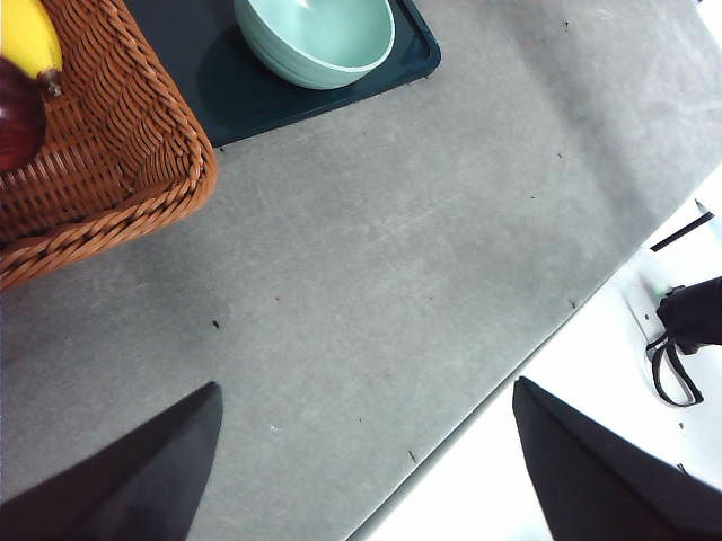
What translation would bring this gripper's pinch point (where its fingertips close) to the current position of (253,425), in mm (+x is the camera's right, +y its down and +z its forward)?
(-71, 63, 184)

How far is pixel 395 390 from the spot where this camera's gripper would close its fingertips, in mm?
242

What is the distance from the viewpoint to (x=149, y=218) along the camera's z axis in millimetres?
254

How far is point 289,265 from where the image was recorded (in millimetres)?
350

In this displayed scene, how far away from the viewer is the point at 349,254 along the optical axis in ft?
1.231

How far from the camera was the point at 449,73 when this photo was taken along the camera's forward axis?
0.489 m

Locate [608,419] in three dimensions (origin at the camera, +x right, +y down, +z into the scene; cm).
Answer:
(20.7, 12.9, 44.7)

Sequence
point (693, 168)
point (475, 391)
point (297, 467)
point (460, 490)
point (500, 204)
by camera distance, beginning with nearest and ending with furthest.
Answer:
point (297, 467) < point (460, 490) < point (475, 391) < point (500, 204) < point (693, 168)

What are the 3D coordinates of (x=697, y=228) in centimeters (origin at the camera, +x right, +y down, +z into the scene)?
(39.2, -5.1, 61.5)

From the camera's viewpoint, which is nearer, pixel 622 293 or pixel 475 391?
pixel 475 391

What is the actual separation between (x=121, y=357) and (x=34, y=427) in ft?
0.168

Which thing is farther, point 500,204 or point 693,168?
point 693,168

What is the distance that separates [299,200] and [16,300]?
7.11 inches

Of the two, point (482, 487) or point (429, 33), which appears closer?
point (482, 487)

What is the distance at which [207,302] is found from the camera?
0.317m

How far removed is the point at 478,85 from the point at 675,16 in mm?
488

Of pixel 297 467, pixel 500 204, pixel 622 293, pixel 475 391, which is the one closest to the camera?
pixel 297 467

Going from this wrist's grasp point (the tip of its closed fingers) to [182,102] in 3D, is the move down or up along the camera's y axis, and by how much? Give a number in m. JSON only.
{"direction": "up", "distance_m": 0.122}

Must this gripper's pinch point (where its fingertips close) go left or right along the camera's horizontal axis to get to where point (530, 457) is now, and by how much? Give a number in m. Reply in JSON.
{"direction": "right", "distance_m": 0.034}

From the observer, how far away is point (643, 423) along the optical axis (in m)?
0.466

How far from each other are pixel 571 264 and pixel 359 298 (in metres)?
0.233

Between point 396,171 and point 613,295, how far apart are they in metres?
0.253

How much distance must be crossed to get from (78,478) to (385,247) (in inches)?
12.64

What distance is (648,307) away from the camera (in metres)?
0.520

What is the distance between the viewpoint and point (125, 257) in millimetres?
302

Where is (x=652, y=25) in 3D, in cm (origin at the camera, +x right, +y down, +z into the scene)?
(40.1, -34.9, 72.7)

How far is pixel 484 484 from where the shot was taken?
37.0cm
